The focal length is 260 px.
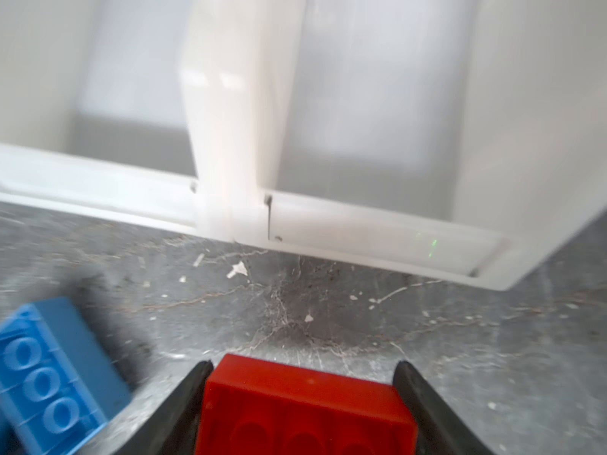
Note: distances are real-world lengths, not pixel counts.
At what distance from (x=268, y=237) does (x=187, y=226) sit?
0.036 m

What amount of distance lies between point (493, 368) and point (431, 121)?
132mm

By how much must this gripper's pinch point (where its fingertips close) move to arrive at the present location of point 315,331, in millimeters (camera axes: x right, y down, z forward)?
(8, 3, 44)

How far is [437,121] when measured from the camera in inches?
5.75

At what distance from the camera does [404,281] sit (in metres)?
0.141

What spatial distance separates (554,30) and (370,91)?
0.076 metres

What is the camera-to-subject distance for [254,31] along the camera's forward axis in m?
0.068

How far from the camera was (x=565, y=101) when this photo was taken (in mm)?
87

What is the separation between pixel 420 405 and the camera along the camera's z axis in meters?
0.072

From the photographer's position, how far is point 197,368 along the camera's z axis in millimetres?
85

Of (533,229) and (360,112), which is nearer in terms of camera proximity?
(533,229)

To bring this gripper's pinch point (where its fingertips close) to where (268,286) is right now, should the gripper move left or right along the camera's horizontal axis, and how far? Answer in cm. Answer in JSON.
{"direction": "left", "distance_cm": 1.8}

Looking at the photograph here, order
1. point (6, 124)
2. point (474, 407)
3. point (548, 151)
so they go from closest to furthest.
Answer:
point (548, 151)
point (6, 124)
point (474, 407)

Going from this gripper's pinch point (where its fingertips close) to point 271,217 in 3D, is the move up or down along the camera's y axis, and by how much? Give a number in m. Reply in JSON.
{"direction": "up", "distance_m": 0.054}

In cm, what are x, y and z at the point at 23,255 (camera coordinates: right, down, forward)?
(-15.7, 1.5, 14.3)

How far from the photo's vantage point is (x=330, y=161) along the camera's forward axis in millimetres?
143

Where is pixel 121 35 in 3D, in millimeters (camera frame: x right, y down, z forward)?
(-105, -105, 148)

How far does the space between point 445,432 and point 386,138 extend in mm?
126

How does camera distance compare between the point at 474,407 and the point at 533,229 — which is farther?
the point at 474,407

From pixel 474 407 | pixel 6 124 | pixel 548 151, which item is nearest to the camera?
pixel 548 151

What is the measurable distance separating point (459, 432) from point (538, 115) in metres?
0.106

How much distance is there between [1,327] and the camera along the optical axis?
117mm

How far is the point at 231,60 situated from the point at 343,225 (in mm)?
62

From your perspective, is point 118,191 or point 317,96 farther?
point 317,96

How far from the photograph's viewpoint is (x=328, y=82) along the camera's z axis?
0.147 m

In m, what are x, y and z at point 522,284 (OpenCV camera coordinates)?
(0.121, 0.030, 0.141)

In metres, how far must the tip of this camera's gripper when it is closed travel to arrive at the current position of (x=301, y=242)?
0.046
